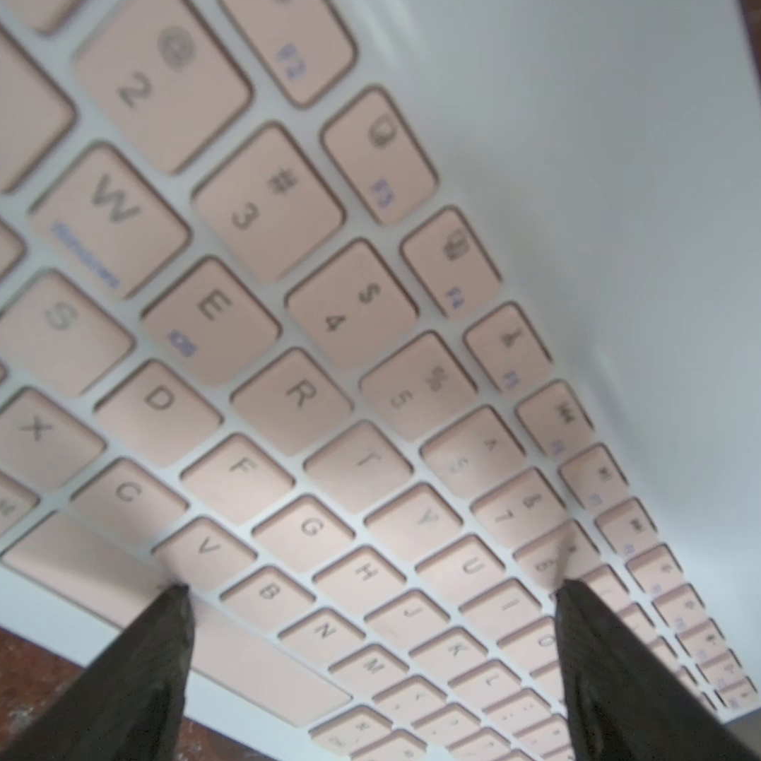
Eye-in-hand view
Q1. lateral delta fingertips to the pink keyboard @ (230, 382)
1: left by 2 centimetres
2: right by 2 centimetres
A1. 1

